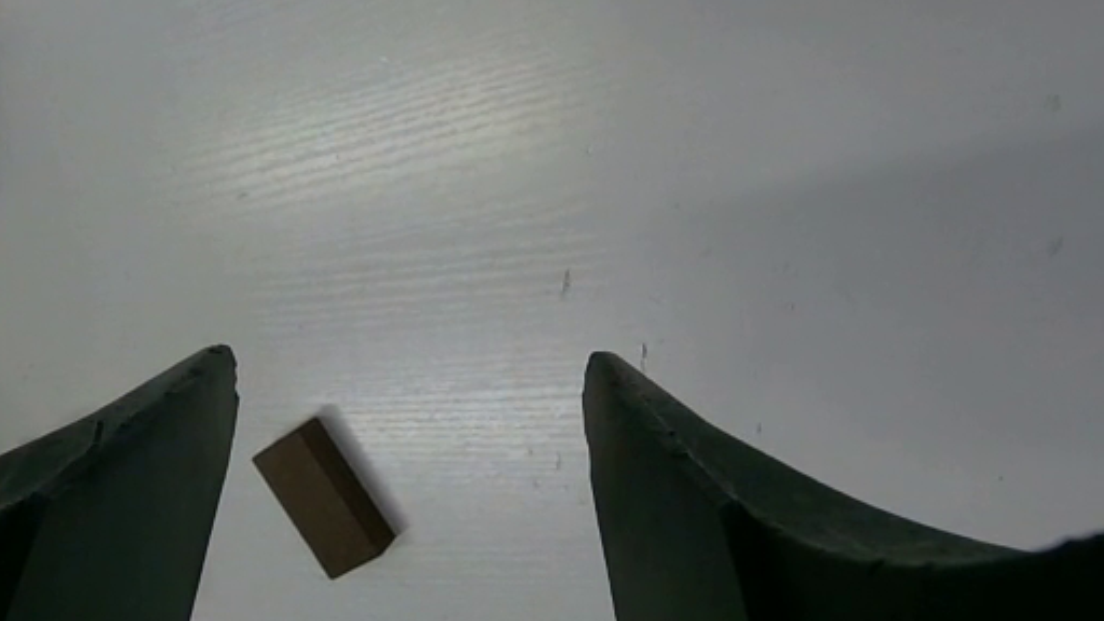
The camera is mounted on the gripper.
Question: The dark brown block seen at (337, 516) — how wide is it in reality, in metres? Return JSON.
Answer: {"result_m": 0.031}

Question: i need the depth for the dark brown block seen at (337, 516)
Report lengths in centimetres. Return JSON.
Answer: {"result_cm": 33.5}

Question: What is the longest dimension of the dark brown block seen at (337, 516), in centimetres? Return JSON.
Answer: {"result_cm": 5.8}

